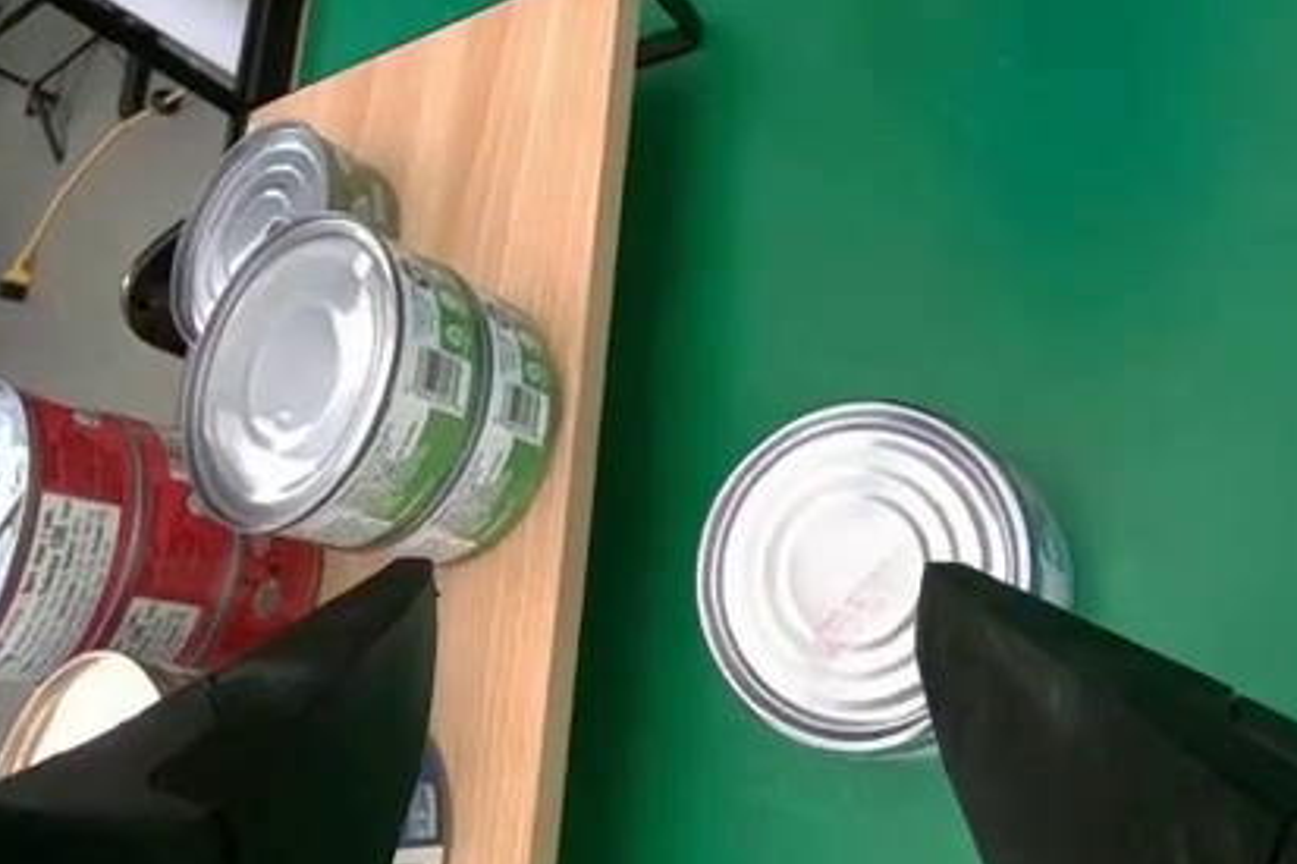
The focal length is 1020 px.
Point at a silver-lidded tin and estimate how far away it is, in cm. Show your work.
Location: (862, 576)
Edges: (749, 705), (981, 445)
Apparent size = sqrt((981 - 749)^2 + (705 - 445)^2) = 348 px
Actual size ≈ 8.1 cm
Depth = focal length * actual size / apparent size = 1020 * 8.1 / 348 = 23.7 cm
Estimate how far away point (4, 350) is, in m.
2.526
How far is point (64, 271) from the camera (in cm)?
244.8
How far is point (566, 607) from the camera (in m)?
0.274
